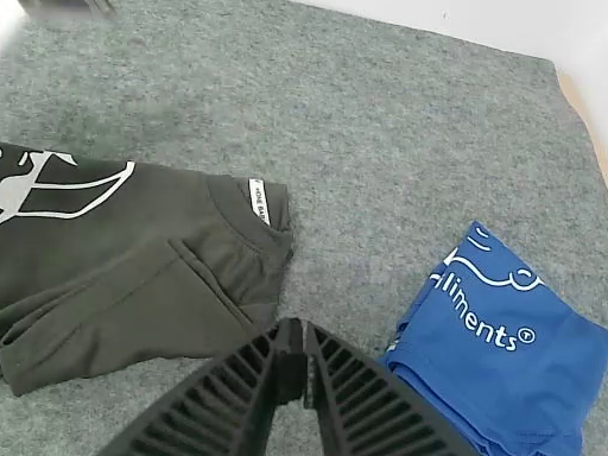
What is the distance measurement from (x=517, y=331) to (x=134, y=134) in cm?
32.2

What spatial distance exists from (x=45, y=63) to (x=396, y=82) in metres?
0.30

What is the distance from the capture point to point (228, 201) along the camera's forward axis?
1.307 feet

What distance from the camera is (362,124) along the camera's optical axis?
0.49 m

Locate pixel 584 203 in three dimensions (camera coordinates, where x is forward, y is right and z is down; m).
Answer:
(0.526, 0.283, -0.025)

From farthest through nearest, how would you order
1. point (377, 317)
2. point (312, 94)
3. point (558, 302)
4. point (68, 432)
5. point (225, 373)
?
1. point (312, 94)
2. point (558, 302)
3. point (377, 317)
4. point (68, 432)
5. point (225, 373)

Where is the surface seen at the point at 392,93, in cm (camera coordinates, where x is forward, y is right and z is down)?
(52.2, 8.6, -13.1)

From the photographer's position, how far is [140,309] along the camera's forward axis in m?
0.34

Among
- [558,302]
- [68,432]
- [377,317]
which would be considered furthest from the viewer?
[558,302]

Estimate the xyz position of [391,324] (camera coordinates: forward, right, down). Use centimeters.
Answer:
(38.6, 6.4, 7.1)

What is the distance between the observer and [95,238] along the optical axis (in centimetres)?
35.4

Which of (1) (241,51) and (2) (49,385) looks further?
(1) (241,51)

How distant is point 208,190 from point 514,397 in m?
0.26

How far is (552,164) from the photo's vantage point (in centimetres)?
54.2

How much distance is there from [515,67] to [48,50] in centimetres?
47.8

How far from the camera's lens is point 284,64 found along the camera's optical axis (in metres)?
0.49

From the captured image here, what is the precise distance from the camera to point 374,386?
0.11 m

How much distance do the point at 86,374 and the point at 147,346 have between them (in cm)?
3.6

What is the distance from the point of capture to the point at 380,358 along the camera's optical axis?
355 millimetres

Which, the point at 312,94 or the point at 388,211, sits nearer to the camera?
the point at 388,211

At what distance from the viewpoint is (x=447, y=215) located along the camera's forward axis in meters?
0.46

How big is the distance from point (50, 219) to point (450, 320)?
276mm

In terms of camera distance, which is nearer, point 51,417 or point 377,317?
point 51,417
